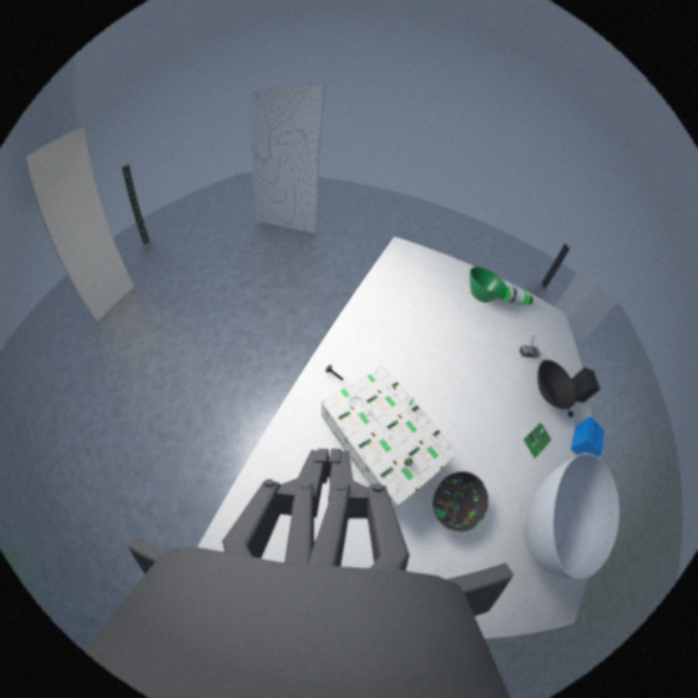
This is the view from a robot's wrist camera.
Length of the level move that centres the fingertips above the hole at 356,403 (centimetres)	14.4 centimetres
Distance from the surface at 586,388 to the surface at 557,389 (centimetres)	9.2 centimetres
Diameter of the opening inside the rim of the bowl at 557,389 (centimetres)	14.4 centimetres
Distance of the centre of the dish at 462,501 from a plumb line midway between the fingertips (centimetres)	21.9 centimetres
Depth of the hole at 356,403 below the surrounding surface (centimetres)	0.4 centimetres
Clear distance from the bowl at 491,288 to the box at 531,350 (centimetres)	16.3 centimetres
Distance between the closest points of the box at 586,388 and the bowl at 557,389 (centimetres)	4.3 centimetres
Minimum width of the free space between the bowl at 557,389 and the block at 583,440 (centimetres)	5.6 centimetres
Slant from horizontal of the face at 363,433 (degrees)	0 deg
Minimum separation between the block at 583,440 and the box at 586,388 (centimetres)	8.2 centimetres
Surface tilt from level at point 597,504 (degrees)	74 deg
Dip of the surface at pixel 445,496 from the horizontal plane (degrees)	0 deg
